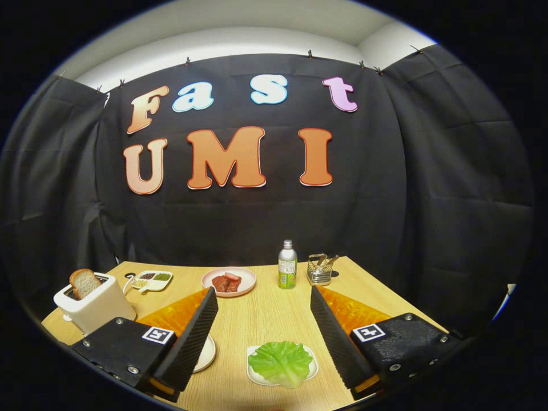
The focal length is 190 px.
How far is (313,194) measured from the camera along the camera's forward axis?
86.7cm

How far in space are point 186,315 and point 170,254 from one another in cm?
97.1

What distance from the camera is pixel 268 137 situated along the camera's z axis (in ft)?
2.663

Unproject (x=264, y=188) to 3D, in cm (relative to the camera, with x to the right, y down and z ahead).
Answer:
(-4.5, -9.2, 85.1)

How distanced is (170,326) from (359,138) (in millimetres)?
1028

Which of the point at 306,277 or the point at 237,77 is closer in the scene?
the point at 306,277

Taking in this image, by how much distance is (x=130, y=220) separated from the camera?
86.4 centimetres

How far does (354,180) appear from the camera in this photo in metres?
0.863

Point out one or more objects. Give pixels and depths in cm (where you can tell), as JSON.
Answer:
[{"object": "white toaster", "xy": [95, 306]}, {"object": "small white tray", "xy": [254, 375]}, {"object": "green lettuce leaf", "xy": [281, 362]}, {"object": "white plate", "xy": [206, 354]}, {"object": "green label", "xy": [287, 265], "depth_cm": 57.9}]

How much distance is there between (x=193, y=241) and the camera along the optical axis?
872 millimetres

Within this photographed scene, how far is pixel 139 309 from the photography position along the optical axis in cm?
38.8

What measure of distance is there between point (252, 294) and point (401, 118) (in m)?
1.270

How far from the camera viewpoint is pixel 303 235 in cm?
89.4

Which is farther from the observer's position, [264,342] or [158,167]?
[158,167]

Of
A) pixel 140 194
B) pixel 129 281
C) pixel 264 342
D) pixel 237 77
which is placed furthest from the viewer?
pixel 140 194

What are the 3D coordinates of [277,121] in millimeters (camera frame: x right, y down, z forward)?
(19, -453, 802)

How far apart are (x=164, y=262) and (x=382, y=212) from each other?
1.249m

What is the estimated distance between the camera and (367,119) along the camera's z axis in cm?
82.3
